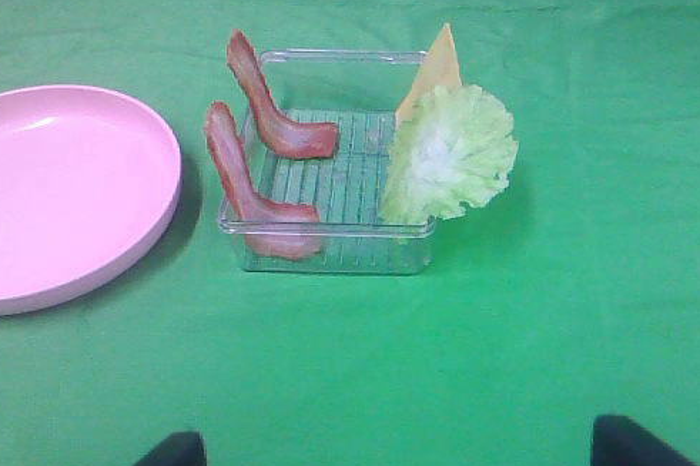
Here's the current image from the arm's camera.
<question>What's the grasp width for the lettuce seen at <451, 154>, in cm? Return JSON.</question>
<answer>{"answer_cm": 8.5}</answer>
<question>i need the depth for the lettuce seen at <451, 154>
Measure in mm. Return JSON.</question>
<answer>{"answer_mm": 446}</answer>
